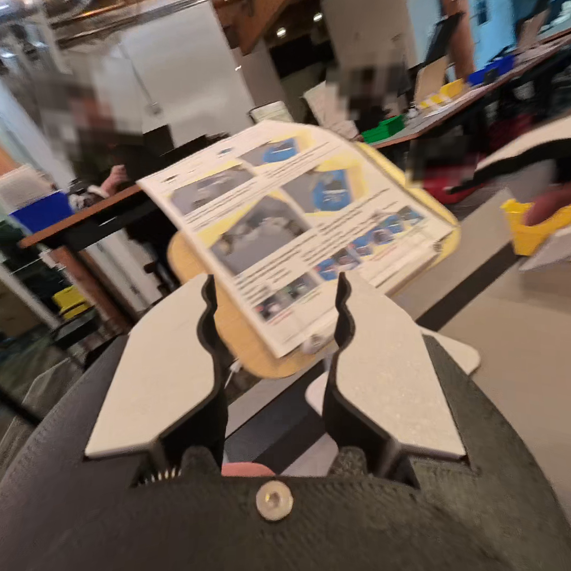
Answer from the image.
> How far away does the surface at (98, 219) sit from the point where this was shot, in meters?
1.319 meters
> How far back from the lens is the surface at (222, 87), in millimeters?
4236 millimeters
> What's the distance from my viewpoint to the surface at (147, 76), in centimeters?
378.5 centimeters
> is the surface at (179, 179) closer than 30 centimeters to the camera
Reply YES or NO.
NO
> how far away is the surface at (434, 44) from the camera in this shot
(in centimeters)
212.5 centimeters
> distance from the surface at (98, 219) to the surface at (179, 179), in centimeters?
110.4 centimeters
